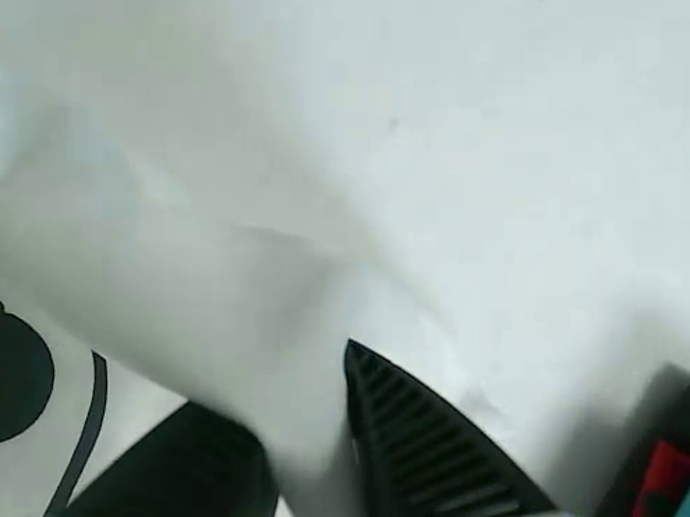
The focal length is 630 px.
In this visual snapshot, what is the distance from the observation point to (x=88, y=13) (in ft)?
0.613

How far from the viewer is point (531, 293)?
203 millimetres

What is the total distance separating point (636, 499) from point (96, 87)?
8.02 inches

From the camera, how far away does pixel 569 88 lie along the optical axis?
20.8 centimetres

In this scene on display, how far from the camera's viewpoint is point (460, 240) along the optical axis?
7.89 inches

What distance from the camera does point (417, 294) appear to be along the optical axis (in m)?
0.198

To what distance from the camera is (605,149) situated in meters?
0.209

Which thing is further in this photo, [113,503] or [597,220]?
[597,220]

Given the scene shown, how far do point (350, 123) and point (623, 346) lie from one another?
116mm

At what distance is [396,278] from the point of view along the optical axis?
197 millimetres

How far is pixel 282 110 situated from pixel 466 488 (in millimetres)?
136

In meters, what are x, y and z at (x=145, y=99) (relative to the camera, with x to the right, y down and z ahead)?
(-0.059, -0.047, 0.188)

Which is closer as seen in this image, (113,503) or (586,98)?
(113,503)

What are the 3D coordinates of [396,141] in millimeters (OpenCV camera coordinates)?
(16, -37, 199)

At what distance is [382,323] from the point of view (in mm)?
182

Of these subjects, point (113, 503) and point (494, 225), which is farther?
point (494, 225)

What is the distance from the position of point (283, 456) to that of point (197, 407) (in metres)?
0.017

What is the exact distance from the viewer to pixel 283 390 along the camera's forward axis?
12.0cm

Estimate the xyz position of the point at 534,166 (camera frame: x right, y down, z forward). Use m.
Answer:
(0.062, -0.030, 0.205)

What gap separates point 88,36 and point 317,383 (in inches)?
5.11

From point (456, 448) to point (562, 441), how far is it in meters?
0.122
